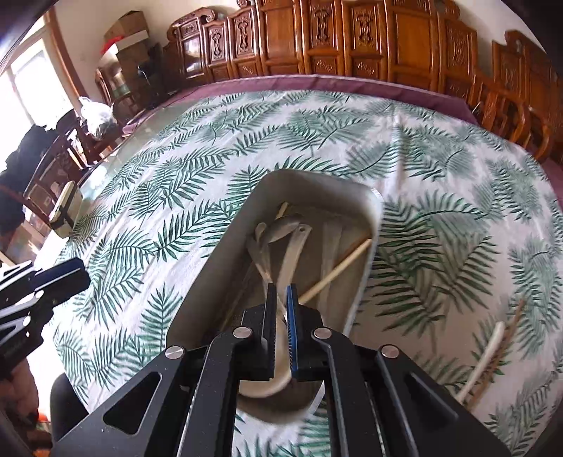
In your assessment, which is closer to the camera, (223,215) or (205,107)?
(223,215)

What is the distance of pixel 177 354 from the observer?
6.4 cm

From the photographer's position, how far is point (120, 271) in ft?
0.830

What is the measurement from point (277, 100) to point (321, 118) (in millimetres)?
167

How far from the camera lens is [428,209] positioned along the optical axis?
222 millimetres

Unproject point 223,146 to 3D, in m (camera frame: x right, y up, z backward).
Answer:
(-0.107, 0.171, -0.372)

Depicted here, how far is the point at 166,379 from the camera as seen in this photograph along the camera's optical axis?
0.051m

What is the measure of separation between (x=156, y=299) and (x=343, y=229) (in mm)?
228

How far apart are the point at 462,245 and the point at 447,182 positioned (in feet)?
0.353

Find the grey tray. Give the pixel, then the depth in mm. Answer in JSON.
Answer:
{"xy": [225, 253], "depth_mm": 189}

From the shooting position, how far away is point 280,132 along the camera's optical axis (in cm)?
36.3

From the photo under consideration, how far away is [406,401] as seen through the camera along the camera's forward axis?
0.041 meters

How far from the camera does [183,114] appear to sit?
549mm

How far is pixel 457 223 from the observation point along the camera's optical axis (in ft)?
0.667

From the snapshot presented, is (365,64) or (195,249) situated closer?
(195,249)

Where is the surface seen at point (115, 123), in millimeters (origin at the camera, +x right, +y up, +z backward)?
(-1252, 871, -1121)

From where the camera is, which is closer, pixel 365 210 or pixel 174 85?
pixel 365 210

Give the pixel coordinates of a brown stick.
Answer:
[505,340]

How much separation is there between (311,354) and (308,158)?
0.285 meters
